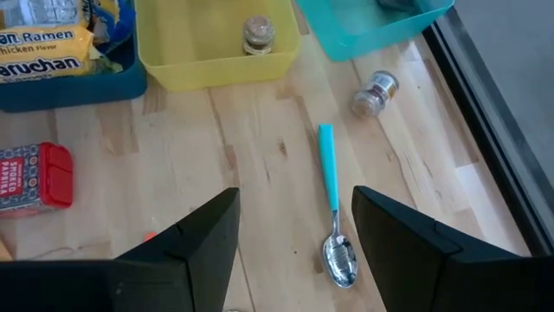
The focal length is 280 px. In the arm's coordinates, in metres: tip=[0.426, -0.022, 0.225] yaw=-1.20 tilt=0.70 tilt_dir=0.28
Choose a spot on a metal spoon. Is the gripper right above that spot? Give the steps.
Metal spoon: pixel (339, 256)
Where the gripper would land: (270, 236)
Gap right in the image ~ 0.076 m
Gap up in the image ~ -0.023 m
Image right, in the arm's axes = (cos(yaw), sin(yaw)) = (cos(-1.20), sin(-1.20)) = (0.362, -0.932)
Image up, in the arm's axes = (-sin(yaw), cos(yaw)) = (0.932, 0.362)
Move = gap right * image right + gap up * image up = 0.076 * (0.362, -0.932) + (-0.023) * (0.932, 0.362) = (0.006, -0.079) m
Target = tip + move = (0.426, -0.022) + (0.006, -0.079) = (0.432, -0.101) m
Distance to move = sqrt(0.006**2 + (-0.079)**2) = 0.079 m
Lined up (within 0.02 m)? 0.079 >= 0.02, so no
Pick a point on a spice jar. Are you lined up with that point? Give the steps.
Spice jar: pixel (372, 98)
Where the gripper would land: (270, 236)
Gap right in the image ~ 0.128 m
Gap up in the image ~ 0.169 m
Image right, in the arm's axes = (cos(yaw), sin(yaw)) = (cos(-1.20), sin(-1.20)) = (0.362, -0.932)
Image up, in the arm's axes = (-sin(yaw), cos(yaw)) = (0.932, 0.362)
Move = gap right * image right + gap up * image up = 0.128 * (0.362, -0.932) + 0.169 * (0.932, 0.362) = (0.204, -0.058) m
Target = tip + move = (0.426, -0.022) + (0.204, -0.058) = (0.630, -0.080) m
Distance to move = sqrt(0.204**2 + (-0.058)**2) = 0.212 m
Lined up (within 0.02 m)? 0.212 >= 0.02, so no
